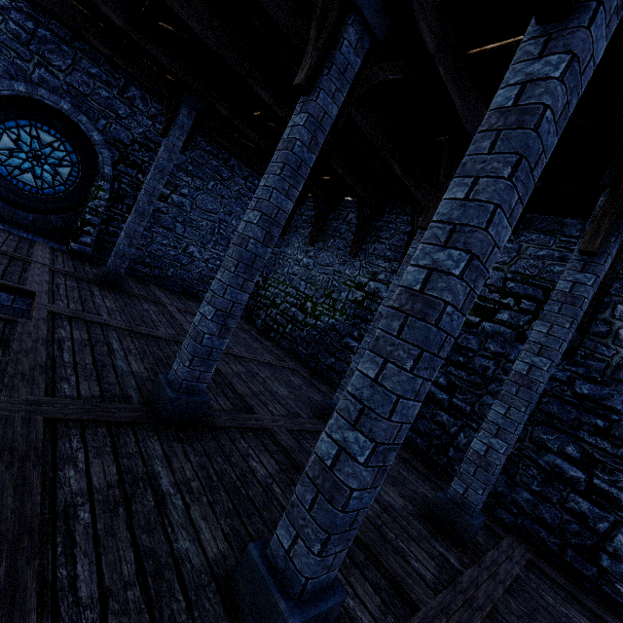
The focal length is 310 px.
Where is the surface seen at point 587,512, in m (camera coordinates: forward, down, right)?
(4.77, 3.08, 4.22)

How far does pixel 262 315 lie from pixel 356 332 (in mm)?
5014

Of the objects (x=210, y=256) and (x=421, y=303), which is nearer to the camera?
(x=421, y=303)

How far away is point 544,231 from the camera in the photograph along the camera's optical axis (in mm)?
6836

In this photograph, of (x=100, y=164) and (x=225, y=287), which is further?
(x=100, y=164)

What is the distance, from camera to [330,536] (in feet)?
6.07

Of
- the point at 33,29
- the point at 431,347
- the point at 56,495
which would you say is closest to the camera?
the point at 431,347

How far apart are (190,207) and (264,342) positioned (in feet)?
18.6

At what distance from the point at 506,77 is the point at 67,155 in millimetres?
12332

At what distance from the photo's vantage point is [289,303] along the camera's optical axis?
39.4ft

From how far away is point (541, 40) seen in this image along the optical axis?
1.85m

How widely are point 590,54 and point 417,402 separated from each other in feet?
7.45

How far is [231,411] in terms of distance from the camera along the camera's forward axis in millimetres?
4684

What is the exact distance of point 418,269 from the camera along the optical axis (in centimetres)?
195

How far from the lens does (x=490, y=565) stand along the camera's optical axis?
3.90m

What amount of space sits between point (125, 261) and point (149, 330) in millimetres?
3076

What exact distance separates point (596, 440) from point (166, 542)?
20.6 ft

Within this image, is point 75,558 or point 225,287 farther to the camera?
point 225,287

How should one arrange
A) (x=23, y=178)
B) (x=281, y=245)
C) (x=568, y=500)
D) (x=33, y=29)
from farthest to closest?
(x=281, y=245) → (x=23, y=178) → (x=33, y=29) → (x=568, y=500)

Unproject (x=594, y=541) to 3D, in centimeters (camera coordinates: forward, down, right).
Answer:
(462, 342, 420)

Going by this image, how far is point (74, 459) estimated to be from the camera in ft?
8.45

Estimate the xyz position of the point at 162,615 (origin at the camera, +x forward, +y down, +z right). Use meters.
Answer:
(1.83, 1.79, -0.88)

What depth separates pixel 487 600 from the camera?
3242 mm
